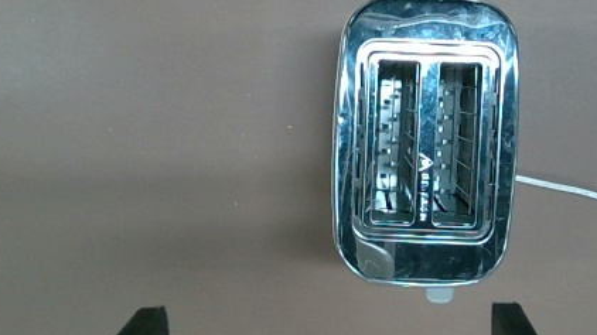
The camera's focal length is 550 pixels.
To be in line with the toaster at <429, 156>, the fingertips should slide 2.6 inches right.
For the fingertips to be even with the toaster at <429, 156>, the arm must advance 11.8 inches.
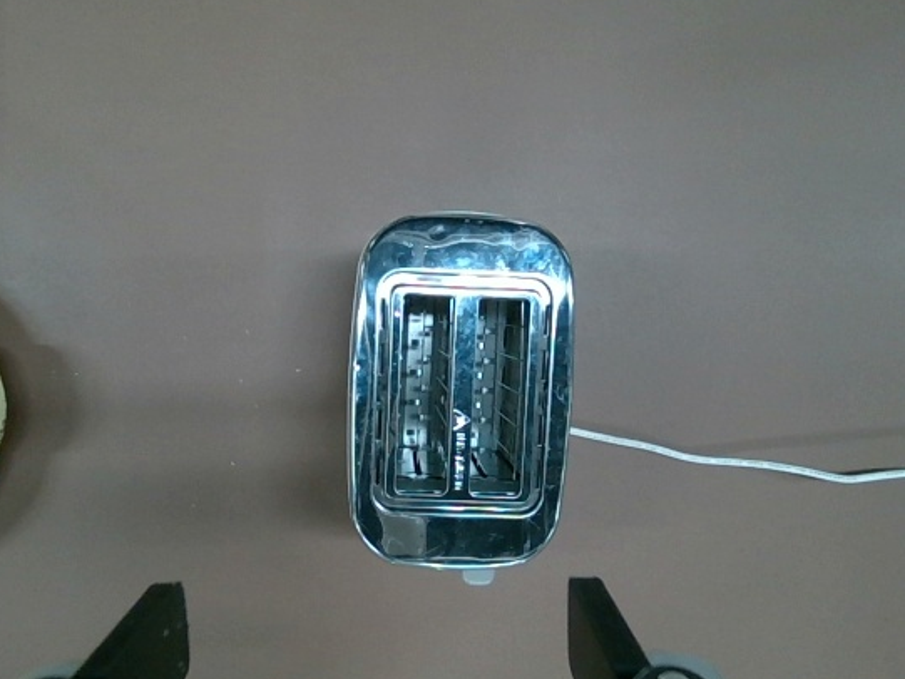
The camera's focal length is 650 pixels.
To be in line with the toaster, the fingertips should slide 1.7 inches right.
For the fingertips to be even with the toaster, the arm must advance 11.3 inches.
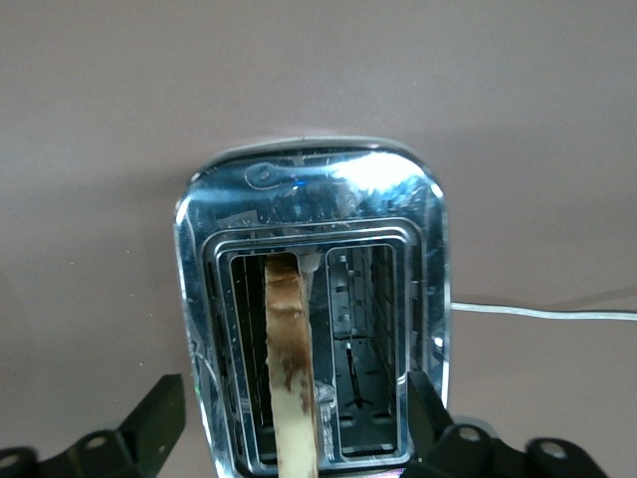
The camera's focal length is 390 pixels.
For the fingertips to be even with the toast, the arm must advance 0.4 inches.
